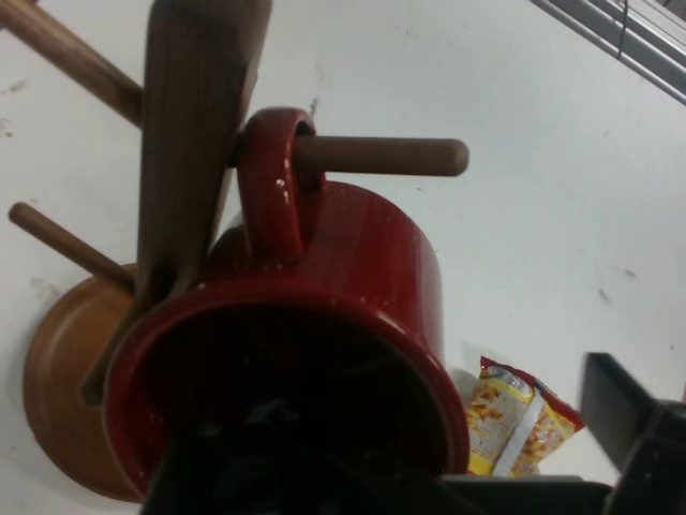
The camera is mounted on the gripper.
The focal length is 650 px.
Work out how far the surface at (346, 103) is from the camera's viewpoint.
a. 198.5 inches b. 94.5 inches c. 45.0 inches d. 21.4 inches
d
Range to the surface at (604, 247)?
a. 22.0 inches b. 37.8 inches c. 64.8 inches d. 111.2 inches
a
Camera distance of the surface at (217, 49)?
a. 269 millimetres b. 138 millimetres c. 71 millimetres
b
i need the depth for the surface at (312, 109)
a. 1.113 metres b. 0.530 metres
b
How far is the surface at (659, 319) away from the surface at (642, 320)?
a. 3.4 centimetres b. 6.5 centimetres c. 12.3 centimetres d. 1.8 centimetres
d
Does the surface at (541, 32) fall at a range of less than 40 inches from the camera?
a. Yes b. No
a
